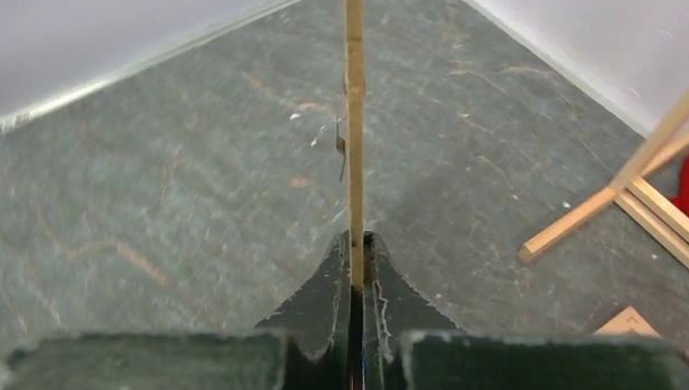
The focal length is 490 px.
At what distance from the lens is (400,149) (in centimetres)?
55.6

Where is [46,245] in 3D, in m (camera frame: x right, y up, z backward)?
(-0.299, -0.050, -0.501)

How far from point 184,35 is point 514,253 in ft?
1.720

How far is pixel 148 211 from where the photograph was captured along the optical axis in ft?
1.701

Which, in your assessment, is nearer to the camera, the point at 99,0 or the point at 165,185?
the point at 165,185

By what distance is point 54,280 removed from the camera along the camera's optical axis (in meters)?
0.480

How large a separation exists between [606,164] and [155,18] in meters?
0.616

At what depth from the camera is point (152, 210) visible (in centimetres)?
52.0

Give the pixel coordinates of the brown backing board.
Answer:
[353, 86]

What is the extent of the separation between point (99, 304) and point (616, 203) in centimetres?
53.2

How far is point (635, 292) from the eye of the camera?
45.9cm

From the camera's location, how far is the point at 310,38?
0.658m

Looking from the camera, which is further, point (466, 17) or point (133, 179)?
point (466, 17)

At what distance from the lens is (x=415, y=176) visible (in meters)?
0.536

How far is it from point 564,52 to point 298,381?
0.685 metres

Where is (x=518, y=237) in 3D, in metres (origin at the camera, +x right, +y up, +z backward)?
(0.179, -0.043, -0.493)

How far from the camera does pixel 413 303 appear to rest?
90 millimetres
